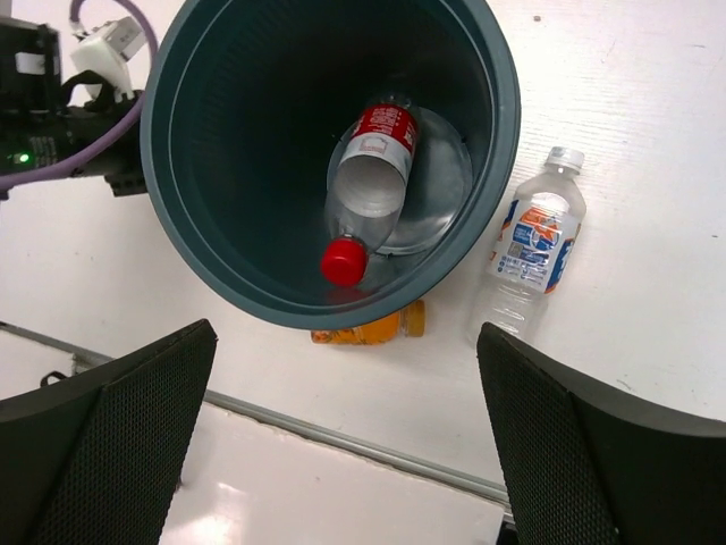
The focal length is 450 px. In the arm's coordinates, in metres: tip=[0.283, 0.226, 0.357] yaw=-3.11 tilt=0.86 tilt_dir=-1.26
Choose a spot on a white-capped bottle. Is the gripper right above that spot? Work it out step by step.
White-capped bottle: pixel (533, 249)
Where the gripper would land: (407, 296)
Offset right in the picture ≈ 0.076 m
Offset up in the picture ≈ 0.027 m
Picture right, in the arm's axes = (cos(yaw), sin(yaw)) = (cos(-3.11), sin(-3.11)) = (-1.000, -0.032)
Picture up, in the arm's axes = (-sin(yaw), cos(yaw)) = (0.032, -1.000)
Move = offset right × picture right + offset up × picture up = 0.076 × (-1.000, -0.032) + 0.027 × (0.032, -1.000) = (-0.075, -0.029) m
New position = tip + move = (0.283, 0.226) + (-0.075, -0.029) = (0.208, 0.197) m
Distance to move = √((-0.075)² + (-0.029)²) = 0.080 m
Lined up (within 0.02 m)? 0.080 ≥ 0.02, so no
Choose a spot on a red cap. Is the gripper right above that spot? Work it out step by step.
Red cap: pixel (344, 261)
Where the gripper would land: (407, 296)
Offset right in the picture ≈ -0.054 m
Offset up in the picture ≈ 0.017 m
Picture right, in the arm's axes = (cos(yaw), sin(yaw)) = (cos(-3.11), sin(-3.11)) = (-1.000, -0.032)
Picture up, in the arm's axes = (-sin(yaw), cos(yaw)) = (0.032, -1.000)
Move = offset right × picture right + offset up × picture up = -0.054 × (-1.000, -0.032) + 0.017 × (0.032, -1.000) = (0.055, -0.015) m
New position = tip + move = (0.283, 0.226) + (0.055, -0.015) = (0.338, 0.211) m
Distance to move = √(0.055² + (-0.015)²) = 0.057 m
Lined up (within 0.02 m)? 0.057 ≥ 0.02, so no
